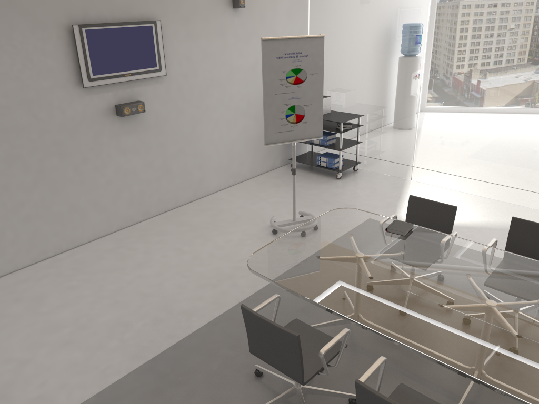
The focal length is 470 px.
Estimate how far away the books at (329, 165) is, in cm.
697.1
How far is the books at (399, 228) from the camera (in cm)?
366.7
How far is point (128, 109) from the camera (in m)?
5.034
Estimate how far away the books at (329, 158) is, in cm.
694.3
